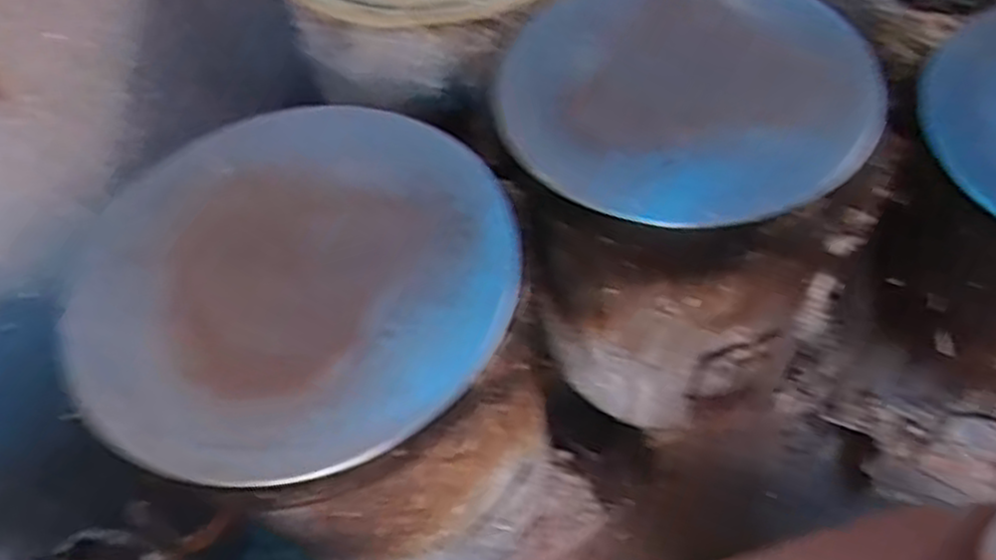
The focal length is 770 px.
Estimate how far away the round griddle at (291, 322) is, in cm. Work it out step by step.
Edges: (62, 298), (520, 298)
Physical size ≈ 39.5 cm
Apparent size = 520 - 62 = 458 px
Distance = focal length × physical size / apparent size = 770 × 39.5 / 458 = 66.4 cm
